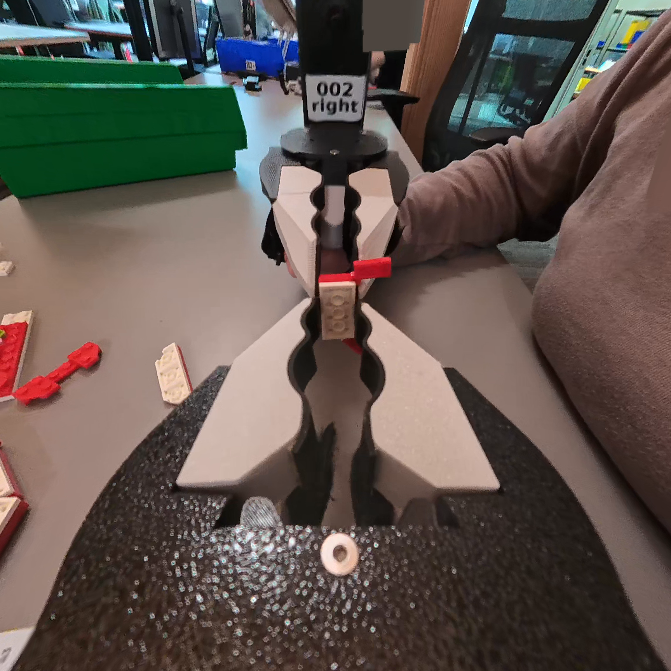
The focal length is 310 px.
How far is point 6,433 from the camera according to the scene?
17.0 cm

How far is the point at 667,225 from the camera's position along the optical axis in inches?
7.04

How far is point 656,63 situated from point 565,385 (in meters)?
0.234

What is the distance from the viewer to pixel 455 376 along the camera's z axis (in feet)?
0.301

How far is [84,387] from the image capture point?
194 mm

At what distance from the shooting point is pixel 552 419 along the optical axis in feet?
0.686

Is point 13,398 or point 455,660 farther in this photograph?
point 13,398

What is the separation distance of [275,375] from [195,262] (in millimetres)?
252

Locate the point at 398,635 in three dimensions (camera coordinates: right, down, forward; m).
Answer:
(0.008, 0.040, 0.041)

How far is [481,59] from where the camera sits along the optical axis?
1130 millimetres

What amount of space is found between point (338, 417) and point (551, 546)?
0.480 ft

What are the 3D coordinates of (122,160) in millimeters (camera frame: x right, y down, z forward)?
(-261, -215, 387)

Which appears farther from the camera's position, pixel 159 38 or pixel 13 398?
pixel 159 38

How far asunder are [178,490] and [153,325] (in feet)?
0.679

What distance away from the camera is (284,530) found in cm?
5.2

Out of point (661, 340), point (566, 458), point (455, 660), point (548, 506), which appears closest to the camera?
point (455, 660)

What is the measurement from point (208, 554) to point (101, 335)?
0.232 m

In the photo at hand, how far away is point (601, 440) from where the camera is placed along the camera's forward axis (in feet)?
0.613

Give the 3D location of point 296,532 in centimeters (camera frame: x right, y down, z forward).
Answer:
(-0.6, 3.3, 5.2)

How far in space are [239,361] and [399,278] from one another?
247 mm

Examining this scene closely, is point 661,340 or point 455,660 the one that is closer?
point 455,660

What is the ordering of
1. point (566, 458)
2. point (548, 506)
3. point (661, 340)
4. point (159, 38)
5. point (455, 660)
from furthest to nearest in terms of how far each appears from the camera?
point (159, 38)
point (566, 458)
point (661, 340)
point (548, 506)
point (455, 660)

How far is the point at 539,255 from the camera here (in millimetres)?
381
